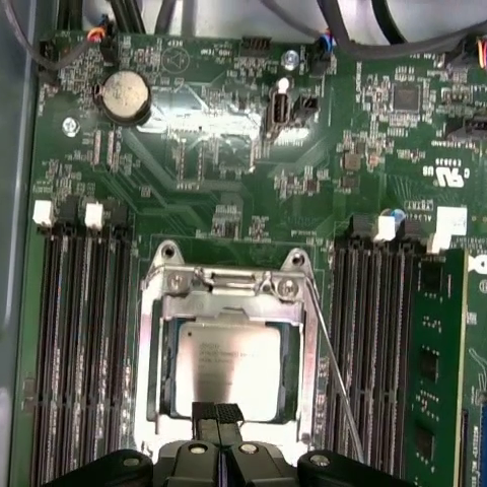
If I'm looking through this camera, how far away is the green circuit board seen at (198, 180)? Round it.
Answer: Around 7 inches.
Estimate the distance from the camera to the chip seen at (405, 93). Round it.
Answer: Around 7 inches.
